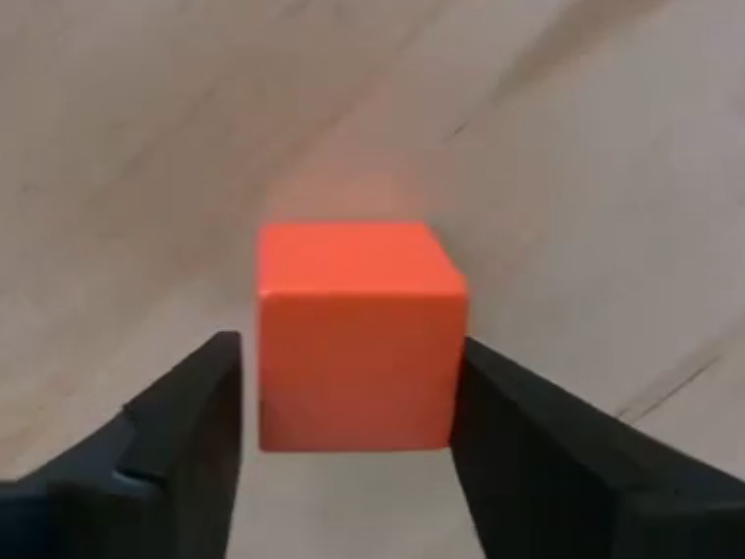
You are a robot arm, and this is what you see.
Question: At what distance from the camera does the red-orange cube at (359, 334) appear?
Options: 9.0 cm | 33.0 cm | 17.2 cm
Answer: 9.0 cm

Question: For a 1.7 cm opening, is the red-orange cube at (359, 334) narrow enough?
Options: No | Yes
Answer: No

